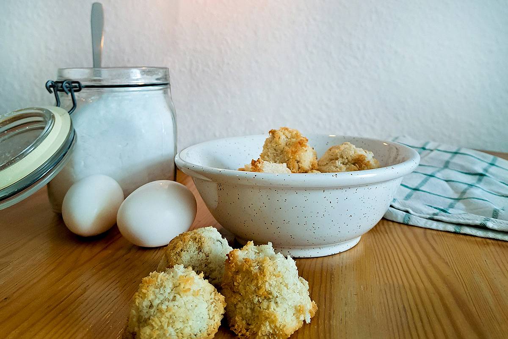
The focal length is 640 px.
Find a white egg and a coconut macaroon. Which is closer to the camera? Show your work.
White egg: at (157, 213), depth ≈ 46.0 cm
Coconut macaroon: at (198, 252), depth ≈ 40.2 cm
Compare the depths: 40.2 < 46.0
Closer to the camera: coconut macaroon
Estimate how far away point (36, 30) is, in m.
0.68
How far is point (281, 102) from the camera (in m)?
0.69
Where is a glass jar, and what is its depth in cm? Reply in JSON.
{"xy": [119, 128], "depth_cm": 52.4}
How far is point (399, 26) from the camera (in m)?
0.66
